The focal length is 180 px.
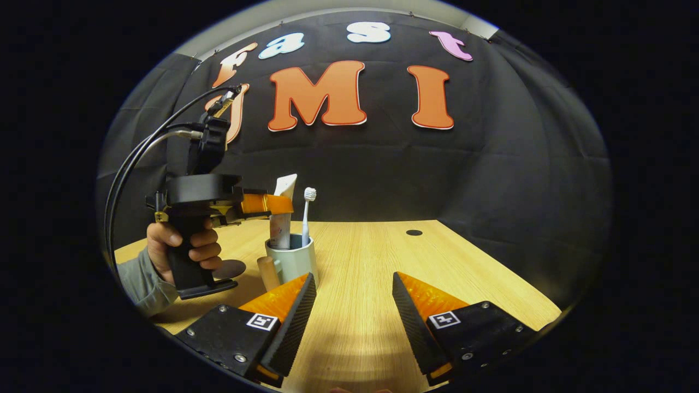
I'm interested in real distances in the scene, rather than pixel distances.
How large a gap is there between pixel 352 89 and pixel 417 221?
1.871 ft

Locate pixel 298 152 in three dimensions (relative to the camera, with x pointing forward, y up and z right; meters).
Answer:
(0.572, 0.195, -0.183)

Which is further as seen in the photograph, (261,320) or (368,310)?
(368,310)

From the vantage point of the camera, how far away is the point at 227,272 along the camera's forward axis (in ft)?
0.875

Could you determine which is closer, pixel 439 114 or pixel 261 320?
pixel 261 320

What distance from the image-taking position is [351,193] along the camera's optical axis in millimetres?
601

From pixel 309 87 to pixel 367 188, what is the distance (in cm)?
46.5

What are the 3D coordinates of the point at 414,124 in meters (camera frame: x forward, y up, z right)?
(0.490, 0.283, 0.204)

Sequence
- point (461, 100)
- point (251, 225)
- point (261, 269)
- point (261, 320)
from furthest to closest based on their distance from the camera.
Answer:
point (251, 225), point (461, 100), point (261, 269), point (261, 320)

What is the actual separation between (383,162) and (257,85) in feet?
2.083

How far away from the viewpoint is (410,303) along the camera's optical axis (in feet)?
0.286

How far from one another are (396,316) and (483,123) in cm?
68.9

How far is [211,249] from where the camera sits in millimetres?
133

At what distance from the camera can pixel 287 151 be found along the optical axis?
576 millimetres

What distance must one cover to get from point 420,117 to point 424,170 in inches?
7.90

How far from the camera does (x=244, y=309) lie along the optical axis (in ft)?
0.240

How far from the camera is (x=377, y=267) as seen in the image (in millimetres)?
324

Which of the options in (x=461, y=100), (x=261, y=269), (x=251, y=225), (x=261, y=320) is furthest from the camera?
(x=251, y=225)

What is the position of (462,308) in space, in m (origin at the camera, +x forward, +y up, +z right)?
(0.063, -0.066, 0.060)

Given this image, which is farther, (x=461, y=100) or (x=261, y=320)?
(x=461, y=100)

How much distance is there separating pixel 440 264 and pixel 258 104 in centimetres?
83.1

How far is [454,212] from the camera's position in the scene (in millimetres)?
574

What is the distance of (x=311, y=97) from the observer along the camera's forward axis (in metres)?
0.496
